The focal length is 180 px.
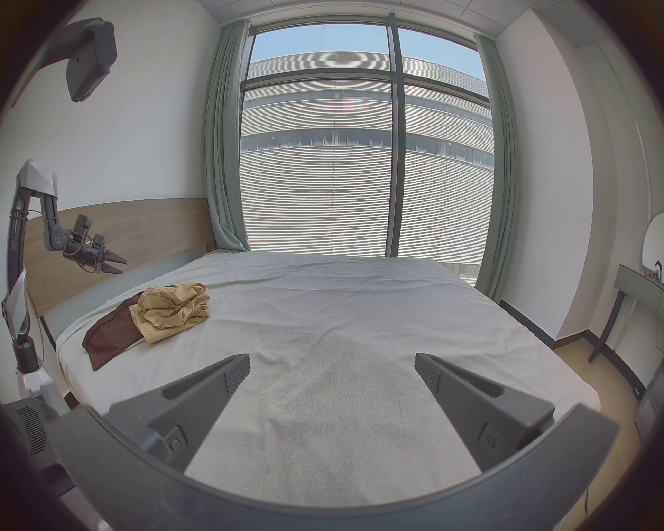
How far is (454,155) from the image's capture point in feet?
3.90

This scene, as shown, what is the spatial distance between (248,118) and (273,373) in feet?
6.34

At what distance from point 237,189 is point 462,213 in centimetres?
194.1

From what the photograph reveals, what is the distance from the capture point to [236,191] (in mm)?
1326

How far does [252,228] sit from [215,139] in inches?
33.72

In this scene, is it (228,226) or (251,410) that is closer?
(251,410)

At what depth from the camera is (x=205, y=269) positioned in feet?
3.28

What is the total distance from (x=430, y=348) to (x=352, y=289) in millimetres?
449

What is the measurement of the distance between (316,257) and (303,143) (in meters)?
0.98

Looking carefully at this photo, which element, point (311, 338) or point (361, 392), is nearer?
point (361, 392)

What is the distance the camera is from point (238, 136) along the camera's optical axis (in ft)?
3.99

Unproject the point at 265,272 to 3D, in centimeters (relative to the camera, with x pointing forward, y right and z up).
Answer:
(101.2, -38.5, -4.3)

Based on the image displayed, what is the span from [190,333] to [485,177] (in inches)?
87.54

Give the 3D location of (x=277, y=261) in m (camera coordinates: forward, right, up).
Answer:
(1.235, -0.381, 0.029)

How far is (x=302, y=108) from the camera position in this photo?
1239 millimetres

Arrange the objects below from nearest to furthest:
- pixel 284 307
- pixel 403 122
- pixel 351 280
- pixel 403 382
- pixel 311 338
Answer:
pixel 403 382, pixel 311 338, pixel 284 307, pixel 351 280, pixel 403 122

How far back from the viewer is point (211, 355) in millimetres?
403

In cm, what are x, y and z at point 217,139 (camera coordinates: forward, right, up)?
(114.7, -96.0, 105.1)

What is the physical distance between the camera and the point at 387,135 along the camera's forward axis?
129.4cm

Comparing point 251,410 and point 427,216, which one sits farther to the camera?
point 427,216

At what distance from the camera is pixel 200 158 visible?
123.5 cm

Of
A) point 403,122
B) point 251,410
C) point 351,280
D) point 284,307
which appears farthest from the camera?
point 403,122

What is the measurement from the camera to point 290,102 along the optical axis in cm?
122.2
